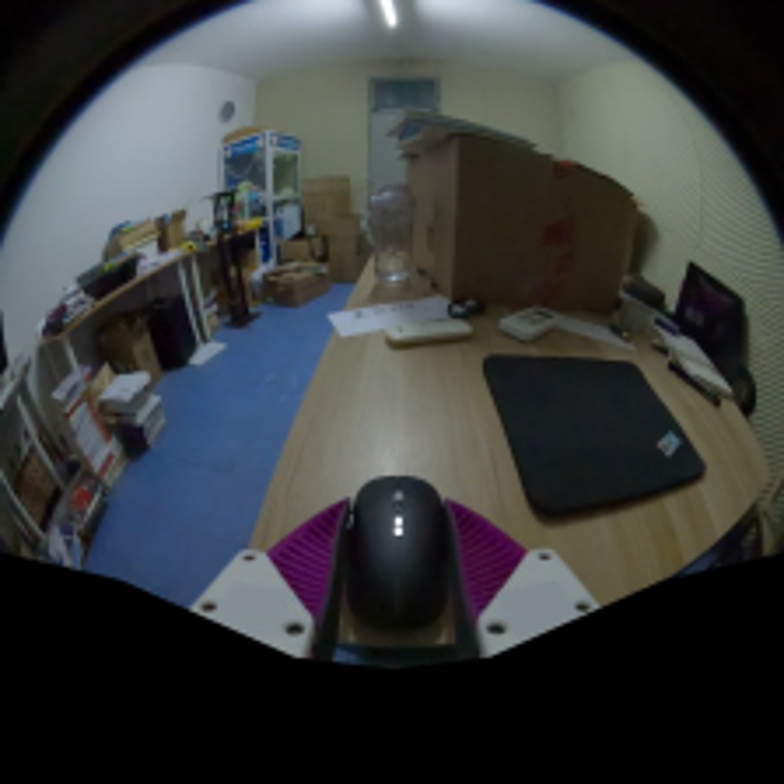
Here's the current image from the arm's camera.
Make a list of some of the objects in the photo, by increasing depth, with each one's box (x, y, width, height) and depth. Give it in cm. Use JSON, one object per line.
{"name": "black mouse pad", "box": [483, 357, 221, 157], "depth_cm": 24.3}
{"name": "large cardboard box", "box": [406, 133, 231, 179], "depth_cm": 42.5}
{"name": "white paper sheet", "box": [556, 315, 78, 35], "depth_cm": 46.5}
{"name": "white paper sheet", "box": [329, 298, 119, 38], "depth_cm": 46.6}
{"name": "clear plastic jar", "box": [368, 186, 45, 98], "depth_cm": 49.2}
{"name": "black stand", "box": [214, 192, 45, 137], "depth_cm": 180.8}
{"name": "large cardboard box", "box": [262, 262, 67, 46], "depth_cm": 244.0}
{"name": "large cardboard box", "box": [301, 175, 49, 53], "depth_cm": 263.7}
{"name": "large cardboard box", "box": [280, 238, 35, 24], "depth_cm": 279.5}
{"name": "large cardboard box", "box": [318, 214, 46, 70], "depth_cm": 282.6}

